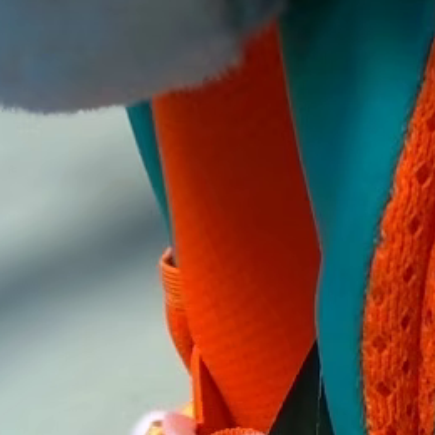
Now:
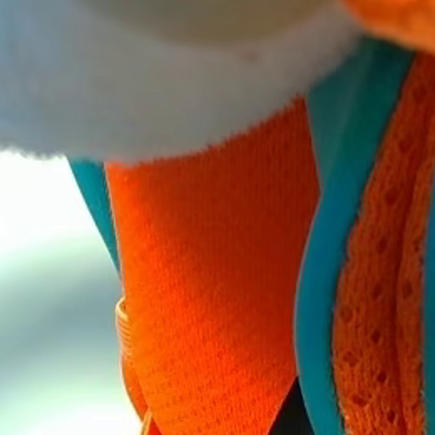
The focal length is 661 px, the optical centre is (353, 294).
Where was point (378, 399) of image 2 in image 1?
moved
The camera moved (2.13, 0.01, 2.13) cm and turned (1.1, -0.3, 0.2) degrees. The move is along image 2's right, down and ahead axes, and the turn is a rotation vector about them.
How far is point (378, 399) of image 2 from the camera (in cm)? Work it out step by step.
In image 1: it moved, so can't triangulate
Depth ≈ 7.0 cm
